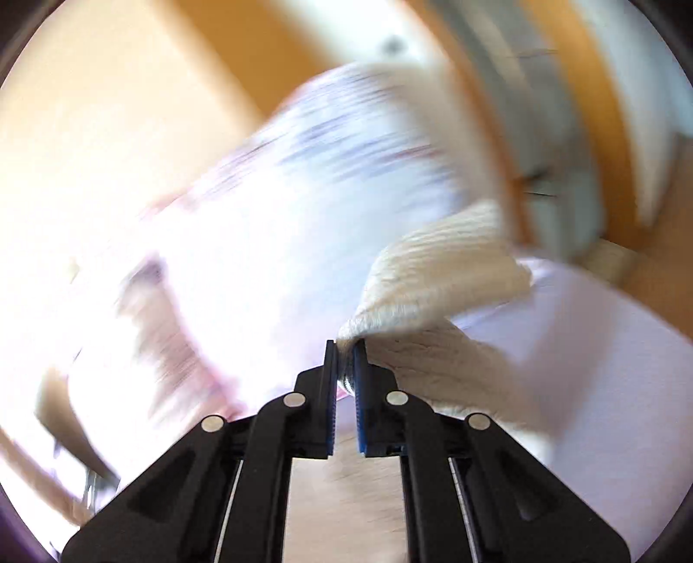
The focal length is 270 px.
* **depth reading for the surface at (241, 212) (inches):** 11.3
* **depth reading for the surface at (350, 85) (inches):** 10.6
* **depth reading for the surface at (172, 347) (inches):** 13.3
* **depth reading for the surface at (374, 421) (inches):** 2.7
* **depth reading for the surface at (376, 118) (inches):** 10.4
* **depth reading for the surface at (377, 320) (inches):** 4.6
